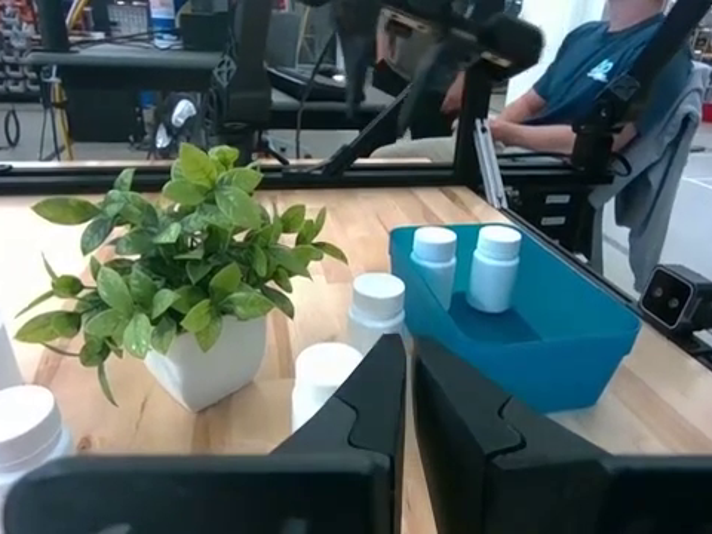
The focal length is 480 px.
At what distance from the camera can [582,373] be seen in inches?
12.13

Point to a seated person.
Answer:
(598,80)

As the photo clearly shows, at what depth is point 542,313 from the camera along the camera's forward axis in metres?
0.413

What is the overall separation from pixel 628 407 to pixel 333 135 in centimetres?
89.9

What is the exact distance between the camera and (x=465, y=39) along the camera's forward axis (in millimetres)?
336

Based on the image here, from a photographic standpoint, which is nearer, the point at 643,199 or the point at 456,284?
the point at 456,284

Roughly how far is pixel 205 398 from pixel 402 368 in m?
0.266

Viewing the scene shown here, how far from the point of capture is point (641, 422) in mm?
341

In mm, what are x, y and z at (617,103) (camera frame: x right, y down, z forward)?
(432, -271, 781)

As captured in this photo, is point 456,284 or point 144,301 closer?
point 144,301

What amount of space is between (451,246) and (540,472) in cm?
37.6

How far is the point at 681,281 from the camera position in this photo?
42.1cm

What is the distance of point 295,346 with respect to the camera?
39.6cm

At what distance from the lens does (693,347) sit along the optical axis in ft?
1.393

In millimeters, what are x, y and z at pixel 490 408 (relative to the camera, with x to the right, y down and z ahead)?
(20, 21, 69)

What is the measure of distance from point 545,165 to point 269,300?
74.4 centimetres

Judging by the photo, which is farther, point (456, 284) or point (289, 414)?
point (456, 284)

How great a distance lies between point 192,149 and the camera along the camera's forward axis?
235 mm
